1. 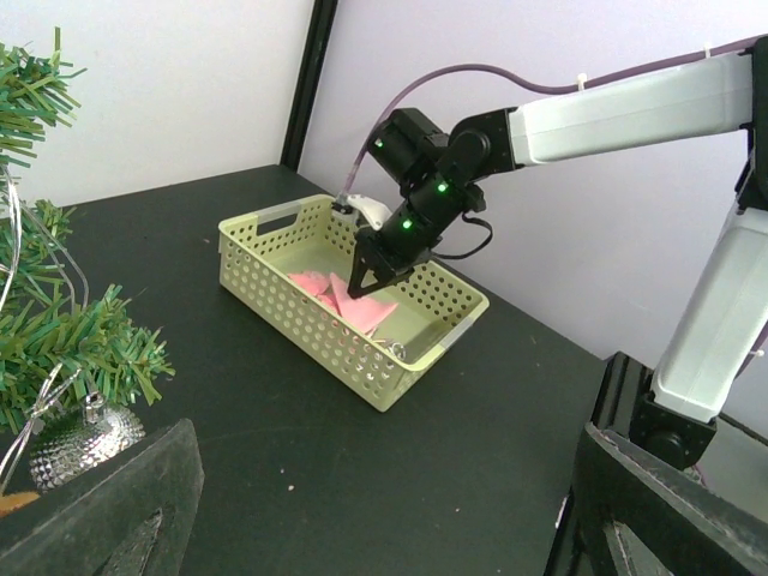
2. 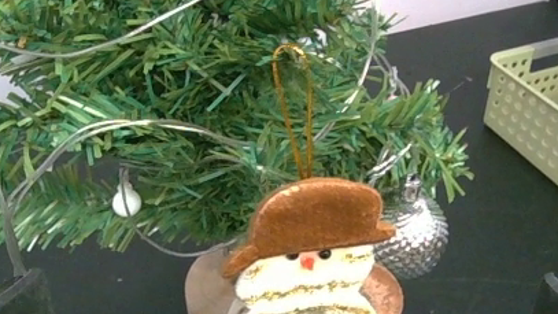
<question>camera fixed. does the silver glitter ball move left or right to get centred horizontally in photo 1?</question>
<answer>right</answer>
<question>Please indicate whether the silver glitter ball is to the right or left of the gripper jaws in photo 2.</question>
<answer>right</answer>
